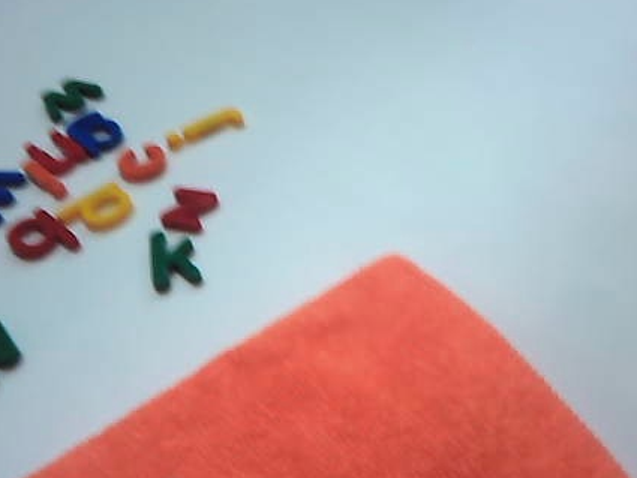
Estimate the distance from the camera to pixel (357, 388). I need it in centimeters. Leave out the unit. 22.7
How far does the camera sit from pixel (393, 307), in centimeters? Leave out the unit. 24.7
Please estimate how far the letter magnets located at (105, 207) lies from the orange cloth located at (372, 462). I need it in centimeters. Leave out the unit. 18.4
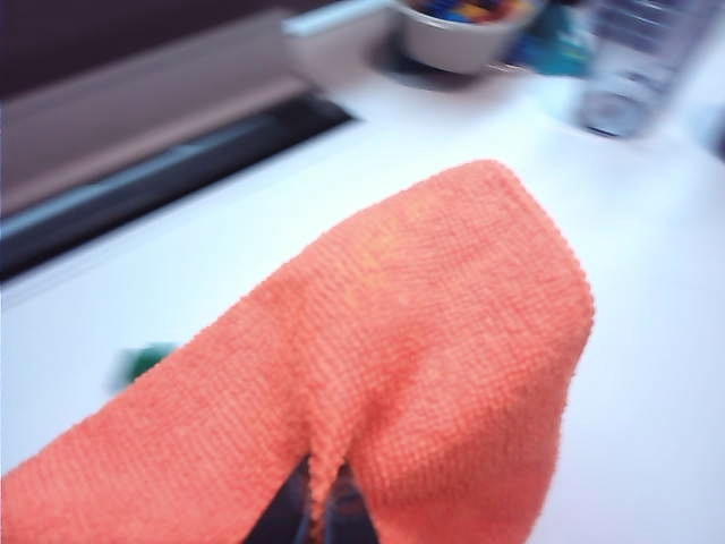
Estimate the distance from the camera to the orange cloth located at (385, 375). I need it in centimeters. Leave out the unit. 10.6
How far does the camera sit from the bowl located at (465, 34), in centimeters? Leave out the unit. 39.2
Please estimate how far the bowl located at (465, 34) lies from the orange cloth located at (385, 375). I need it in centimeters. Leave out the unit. 35.6
